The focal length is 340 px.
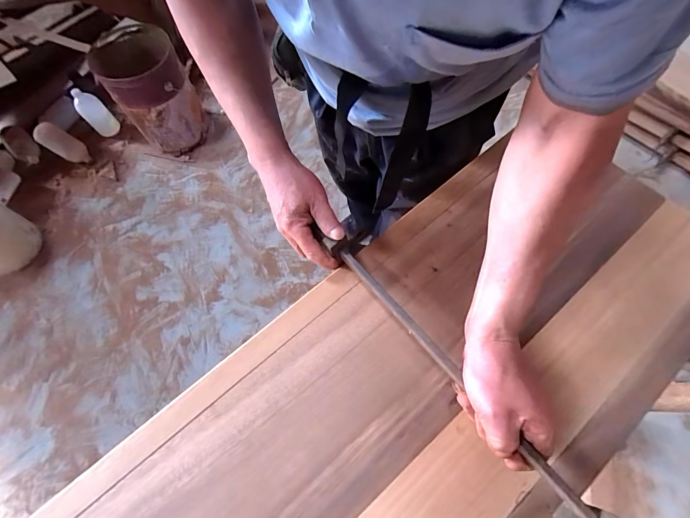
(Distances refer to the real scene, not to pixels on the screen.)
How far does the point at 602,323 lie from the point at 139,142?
5.481 feet

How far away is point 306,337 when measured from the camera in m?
0.416

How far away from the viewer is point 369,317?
0.420 metres

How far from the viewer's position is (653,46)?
22.6 cm

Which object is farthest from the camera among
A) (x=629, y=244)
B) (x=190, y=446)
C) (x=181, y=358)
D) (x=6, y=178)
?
(x=6, y=178)

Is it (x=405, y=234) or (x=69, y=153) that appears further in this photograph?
(x=69, y=153)

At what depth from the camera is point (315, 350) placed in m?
0.410

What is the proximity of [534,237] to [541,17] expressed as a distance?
0.168 meters

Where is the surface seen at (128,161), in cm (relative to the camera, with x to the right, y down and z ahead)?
(-90.0, -40.7, 142.8)

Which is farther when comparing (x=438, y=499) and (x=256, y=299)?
(x=256, y=299)

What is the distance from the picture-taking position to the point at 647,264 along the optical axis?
43.6 cm

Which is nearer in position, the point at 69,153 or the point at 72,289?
the point at 72,289

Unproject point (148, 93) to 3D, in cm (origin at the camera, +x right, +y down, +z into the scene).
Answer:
(-67.6, -57.1, 118.6)

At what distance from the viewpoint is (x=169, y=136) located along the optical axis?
133.7 centimetres

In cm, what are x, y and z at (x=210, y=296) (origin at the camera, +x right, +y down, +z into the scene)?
(-47.6, 13.4, 121.7)

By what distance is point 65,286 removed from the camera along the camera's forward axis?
1.214m

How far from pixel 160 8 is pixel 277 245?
111.4cm

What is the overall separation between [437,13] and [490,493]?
42.5 cm

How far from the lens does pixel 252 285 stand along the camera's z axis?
4.025 feet

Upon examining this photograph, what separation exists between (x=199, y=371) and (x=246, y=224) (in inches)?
21.50

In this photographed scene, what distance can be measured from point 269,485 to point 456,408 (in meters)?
0.215

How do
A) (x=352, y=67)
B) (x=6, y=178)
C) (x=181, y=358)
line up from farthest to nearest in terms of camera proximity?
(x=6, y=178), (x=181, y=358), (x=352, y=67)

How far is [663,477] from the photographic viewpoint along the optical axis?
3.205 ft
